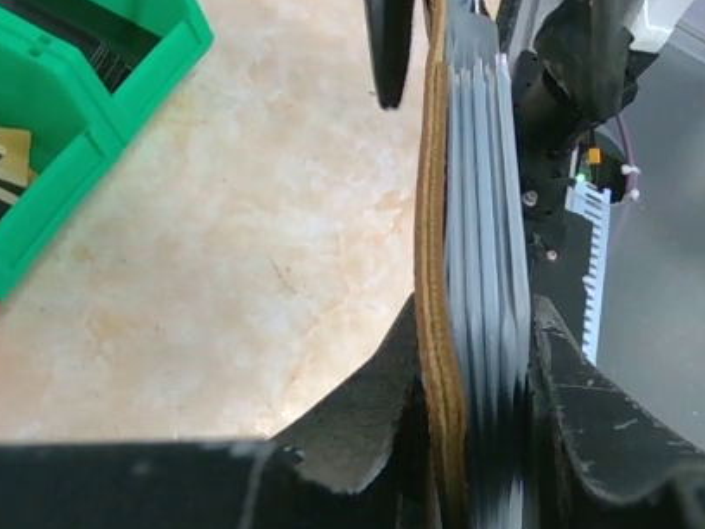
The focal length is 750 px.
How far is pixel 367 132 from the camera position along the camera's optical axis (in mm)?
599

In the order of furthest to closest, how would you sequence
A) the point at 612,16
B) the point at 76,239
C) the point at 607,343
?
the point at 607,343 → the point at 76,239 → the point at 612,16

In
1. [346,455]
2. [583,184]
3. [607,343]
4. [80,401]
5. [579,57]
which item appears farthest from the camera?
[583,184]

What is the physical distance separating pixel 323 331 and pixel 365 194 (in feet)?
0.39

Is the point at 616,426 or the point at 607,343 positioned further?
the point at 607,343

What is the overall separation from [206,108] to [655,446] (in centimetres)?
52.1

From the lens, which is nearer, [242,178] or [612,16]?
[612,16]

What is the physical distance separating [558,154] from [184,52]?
0.31 m

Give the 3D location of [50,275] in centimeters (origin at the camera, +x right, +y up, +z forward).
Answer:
(-17.0, -0.5, 46.7)

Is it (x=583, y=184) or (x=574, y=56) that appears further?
(x=583, y=184)

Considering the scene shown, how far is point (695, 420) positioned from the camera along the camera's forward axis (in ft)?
1.83

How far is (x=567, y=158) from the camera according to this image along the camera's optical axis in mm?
644

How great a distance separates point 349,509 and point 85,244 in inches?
17.68

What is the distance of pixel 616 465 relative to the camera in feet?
0.23

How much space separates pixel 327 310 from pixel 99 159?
167 mm

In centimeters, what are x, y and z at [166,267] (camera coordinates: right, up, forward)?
(-11.2, -0.1, 49.1)

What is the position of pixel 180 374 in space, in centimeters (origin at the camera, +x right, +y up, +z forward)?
(-9.7, -6.3, 46.1)

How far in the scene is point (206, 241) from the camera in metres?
0.51

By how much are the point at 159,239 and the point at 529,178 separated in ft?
0.98

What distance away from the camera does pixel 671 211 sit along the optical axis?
67.2 centimetres

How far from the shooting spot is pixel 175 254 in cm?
49.7

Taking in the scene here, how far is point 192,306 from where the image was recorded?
48.4 centimetres

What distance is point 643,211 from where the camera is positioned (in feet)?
2.16
